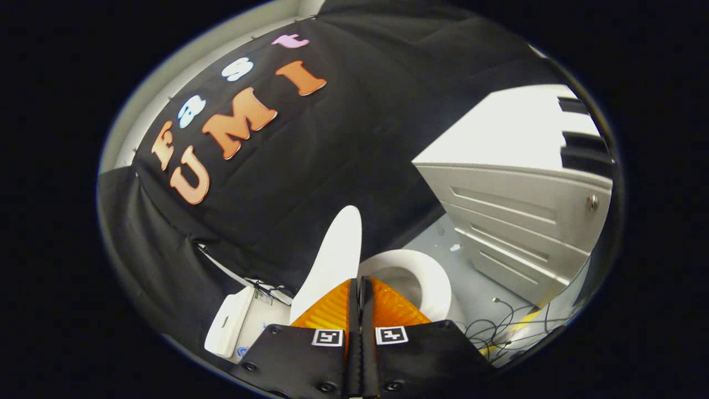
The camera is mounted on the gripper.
the black cloth wall located at (332, 138) ↔ the point at (276, 202) distance: 50.1 cm.
line length the point at (416, 118) to the point at (253, 215): 116.2 cm.
est. distance the point at (408, 124) to the point at (360, 111): 29.7 cm.
